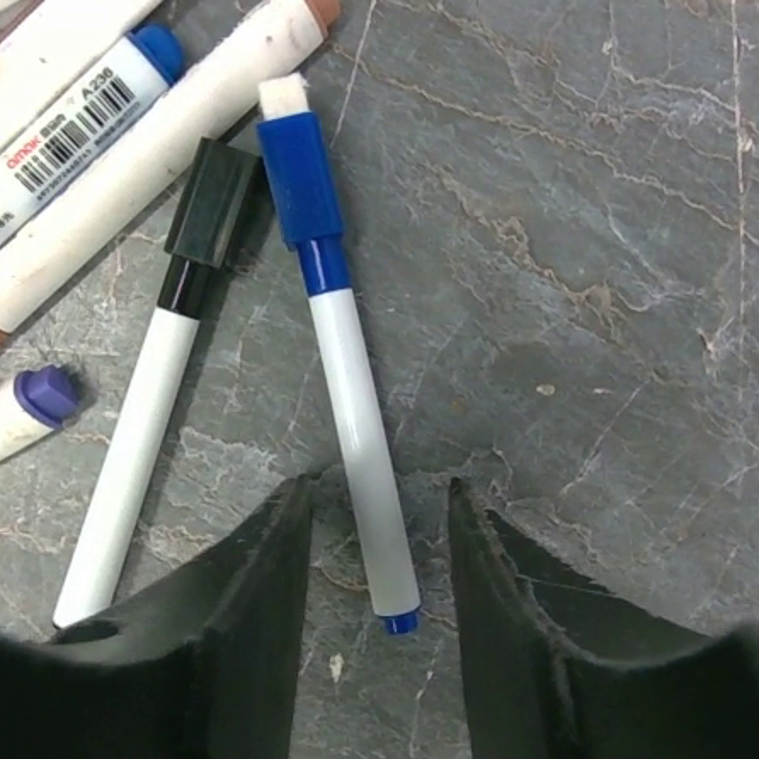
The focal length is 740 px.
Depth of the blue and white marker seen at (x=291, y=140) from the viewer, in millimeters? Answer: 137mm.
